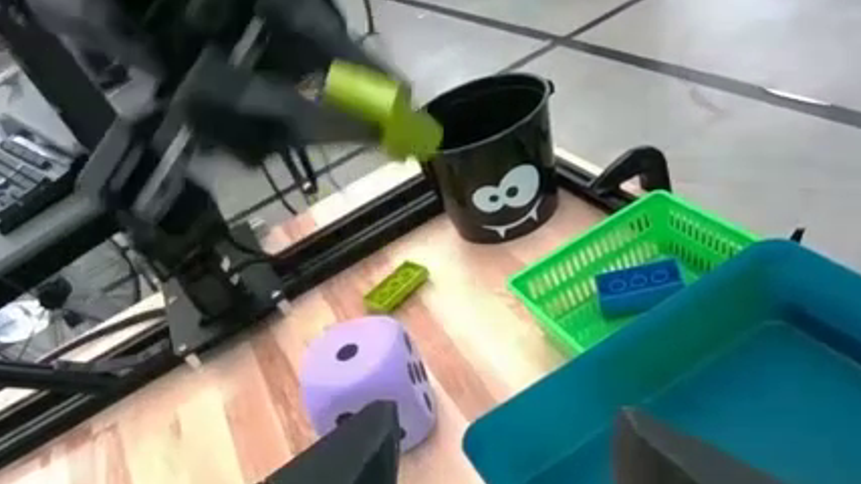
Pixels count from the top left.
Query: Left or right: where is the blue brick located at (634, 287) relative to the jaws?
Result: Right.
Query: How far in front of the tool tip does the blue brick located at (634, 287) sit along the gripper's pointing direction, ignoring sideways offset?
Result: 14.7 inches.
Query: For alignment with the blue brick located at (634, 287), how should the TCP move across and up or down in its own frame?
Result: Right: 5.1 inches; down: 3.8 inches.
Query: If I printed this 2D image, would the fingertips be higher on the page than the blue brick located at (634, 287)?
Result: No.
